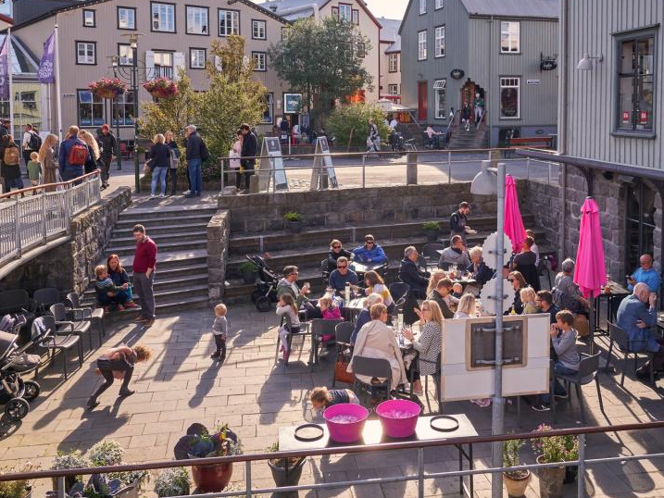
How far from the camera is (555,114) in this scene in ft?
124

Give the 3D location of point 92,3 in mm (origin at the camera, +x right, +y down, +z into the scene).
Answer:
(-12071, -12377, 40791)

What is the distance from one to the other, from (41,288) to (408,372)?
24.7 feet

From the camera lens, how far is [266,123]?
45.3 metres

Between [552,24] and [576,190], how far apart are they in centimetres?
2146

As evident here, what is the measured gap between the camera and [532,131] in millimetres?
37683

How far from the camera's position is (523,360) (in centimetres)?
749

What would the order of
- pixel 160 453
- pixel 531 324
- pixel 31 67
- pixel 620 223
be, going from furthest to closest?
pixel 31 67, pixel 620 223, pixel 160 453, pixel 531 324

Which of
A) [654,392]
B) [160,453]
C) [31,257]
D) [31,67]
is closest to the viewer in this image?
[160,453]

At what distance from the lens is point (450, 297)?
1320 cm

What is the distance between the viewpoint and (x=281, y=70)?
143 feet

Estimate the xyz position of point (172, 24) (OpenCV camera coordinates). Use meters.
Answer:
(-8.46, -11.94, 43.03)

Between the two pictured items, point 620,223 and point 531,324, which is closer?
point 531,324

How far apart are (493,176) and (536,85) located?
30015 millimetres

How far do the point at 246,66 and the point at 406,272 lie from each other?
20479 mm

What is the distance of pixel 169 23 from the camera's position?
42935mm

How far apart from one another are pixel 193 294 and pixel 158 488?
929 cm

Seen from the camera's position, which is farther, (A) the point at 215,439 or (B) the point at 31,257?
(B) the point at 31,257

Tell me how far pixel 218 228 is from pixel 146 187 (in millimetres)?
7051

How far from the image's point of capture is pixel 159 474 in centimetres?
831

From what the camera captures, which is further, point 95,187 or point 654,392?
point 95,187

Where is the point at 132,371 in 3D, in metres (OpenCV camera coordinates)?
(-2.94, 1.81, 12.01)

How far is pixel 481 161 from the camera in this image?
2315 centimetres
